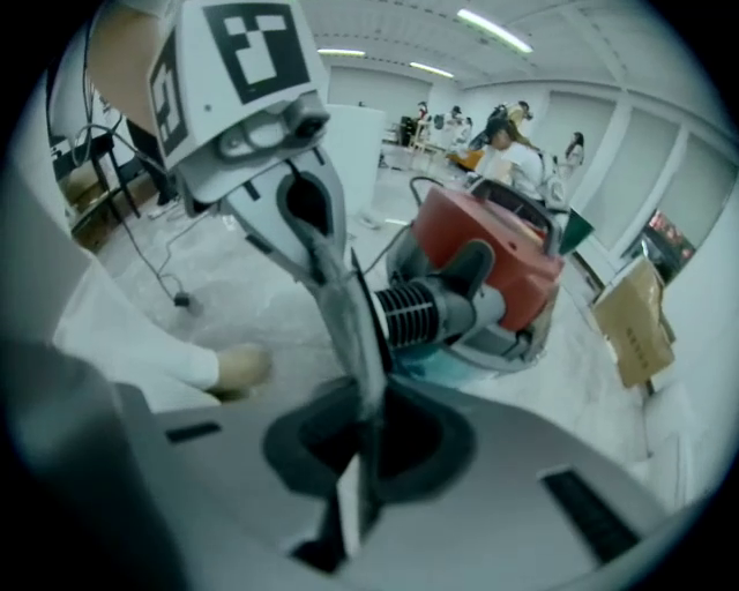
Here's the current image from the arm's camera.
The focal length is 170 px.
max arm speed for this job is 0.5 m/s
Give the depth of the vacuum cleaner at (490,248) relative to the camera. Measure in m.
Around 0.105 m

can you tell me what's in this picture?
a fisheye view from a gripper shows another gripper-like device with black and white markers, a red machine with a ribbed hose, and people in a bright room with a pale floor.

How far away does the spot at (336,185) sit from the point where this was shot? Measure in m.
Around 0.132 m

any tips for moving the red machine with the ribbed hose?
lift it by its top handle

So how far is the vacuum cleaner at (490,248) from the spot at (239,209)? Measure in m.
Around 0.161 m

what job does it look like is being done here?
handling a vacuum cleaner

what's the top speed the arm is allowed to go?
0.5 m/s

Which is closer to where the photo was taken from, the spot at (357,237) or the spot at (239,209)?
The spot at (239,209)

